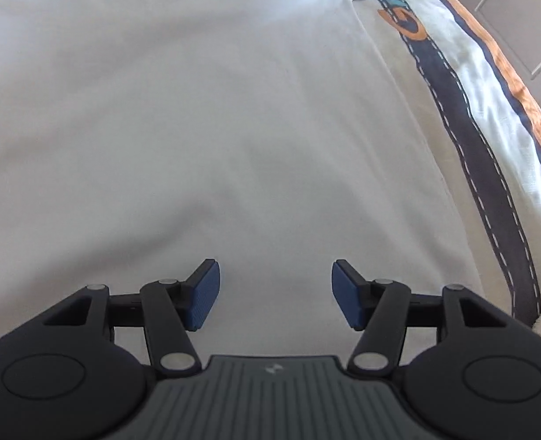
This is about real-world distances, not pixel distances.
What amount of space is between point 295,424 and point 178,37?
0.302 meters

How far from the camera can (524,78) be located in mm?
1127

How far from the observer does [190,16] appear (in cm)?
27.1

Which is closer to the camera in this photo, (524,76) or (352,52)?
(352,52)

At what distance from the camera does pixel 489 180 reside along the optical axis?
0.914ft

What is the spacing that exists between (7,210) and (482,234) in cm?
37.5

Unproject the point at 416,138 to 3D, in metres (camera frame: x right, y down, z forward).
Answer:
(0.133, -0.072, 0.271)

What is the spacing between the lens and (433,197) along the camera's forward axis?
248mm

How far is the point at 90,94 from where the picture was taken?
216 mm

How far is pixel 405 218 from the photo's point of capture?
0.765ft

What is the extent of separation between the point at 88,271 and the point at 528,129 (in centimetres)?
52.6

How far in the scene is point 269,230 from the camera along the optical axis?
0.208 meters

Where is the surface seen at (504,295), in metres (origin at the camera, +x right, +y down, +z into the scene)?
(0.202, 0.071, 0.228)

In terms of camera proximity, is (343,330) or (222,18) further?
(222,18)

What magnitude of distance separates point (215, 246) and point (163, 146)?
0.260 ft

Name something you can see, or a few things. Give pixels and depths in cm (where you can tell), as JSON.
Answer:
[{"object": "bedspread", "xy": [483, 102], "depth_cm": 33.9}, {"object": "door", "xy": [532, 4]}, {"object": "large white garment", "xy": [162, 107], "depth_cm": 22.6}]

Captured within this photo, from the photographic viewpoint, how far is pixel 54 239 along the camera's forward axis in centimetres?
17.3

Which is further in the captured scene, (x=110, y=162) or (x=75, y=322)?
(x=110, y=162)
